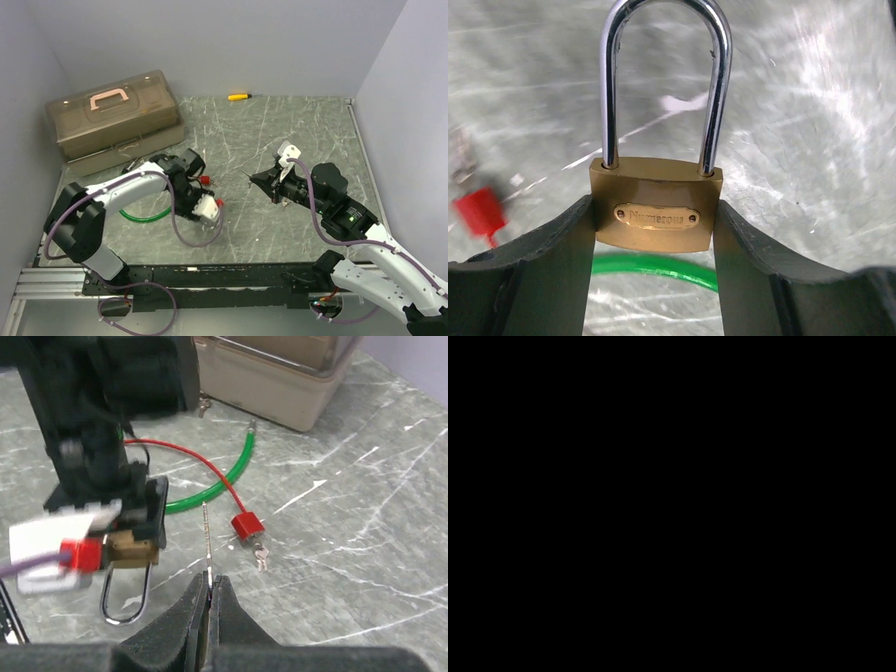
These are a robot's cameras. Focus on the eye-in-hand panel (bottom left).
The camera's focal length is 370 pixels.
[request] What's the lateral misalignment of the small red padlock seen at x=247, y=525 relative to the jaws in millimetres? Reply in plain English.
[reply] Probably 31 mm to the right.
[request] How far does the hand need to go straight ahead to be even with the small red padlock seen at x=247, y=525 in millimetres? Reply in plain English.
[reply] 222 mm.
